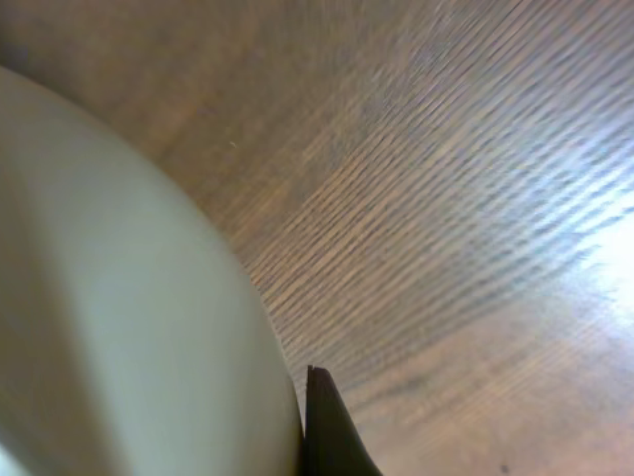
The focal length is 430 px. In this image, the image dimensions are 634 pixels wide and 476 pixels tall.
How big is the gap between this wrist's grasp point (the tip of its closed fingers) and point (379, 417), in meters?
0.101

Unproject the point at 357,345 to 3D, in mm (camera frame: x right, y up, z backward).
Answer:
(15, -42, -169)

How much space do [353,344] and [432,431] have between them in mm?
54

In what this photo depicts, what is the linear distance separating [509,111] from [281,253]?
0.087 m

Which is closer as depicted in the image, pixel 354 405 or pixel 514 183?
pixel 514 183

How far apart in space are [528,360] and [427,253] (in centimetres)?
6.1

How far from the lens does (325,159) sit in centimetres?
14.4

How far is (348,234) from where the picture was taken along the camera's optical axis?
153mm

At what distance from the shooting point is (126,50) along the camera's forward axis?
0.430 feet

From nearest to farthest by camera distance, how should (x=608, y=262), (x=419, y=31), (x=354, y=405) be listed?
1. (x=419, y=31)
2. (x=608, y=262)
3. (x=354, y=405)

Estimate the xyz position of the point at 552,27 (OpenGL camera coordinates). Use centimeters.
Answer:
(6.9, 6.2, -13.2)

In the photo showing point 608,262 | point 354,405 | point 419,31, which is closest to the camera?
point 419,31

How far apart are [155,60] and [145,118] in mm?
19

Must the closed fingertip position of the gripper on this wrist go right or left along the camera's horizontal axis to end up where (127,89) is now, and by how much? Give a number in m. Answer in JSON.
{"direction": "left", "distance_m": 0.053}

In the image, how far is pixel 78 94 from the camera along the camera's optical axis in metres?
0.135

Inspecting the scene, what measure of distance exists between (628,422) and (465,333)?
0.258 feet

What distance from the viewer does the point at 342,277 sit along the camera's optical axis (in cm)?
15.9

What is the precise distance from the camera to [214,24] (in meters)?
0.129

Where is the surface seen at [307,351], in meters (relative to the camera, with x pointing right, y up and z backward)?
(-0.004, -0.044, -0.169)

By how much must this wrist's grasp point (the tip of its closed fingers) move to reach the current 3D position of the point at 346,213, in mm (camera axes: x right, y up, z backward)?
(19, 43, -56)

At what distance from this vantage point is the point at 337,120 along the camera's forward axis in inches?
5.51

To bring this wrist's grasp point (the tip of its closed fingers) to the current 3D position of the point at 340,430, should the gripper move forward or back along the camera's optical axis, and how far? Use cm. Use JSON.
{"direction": "back", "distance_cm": 2.7}

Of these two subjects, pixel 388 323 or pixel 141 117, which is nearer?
pixel 141 117

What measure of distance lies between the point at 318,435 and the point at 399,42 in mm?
114

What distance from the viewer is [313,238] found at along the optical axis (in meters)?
0.154

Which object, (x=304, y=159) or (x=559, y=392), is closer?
(x=304, y=159)

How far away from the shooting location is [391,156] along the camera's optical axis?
0.473ft
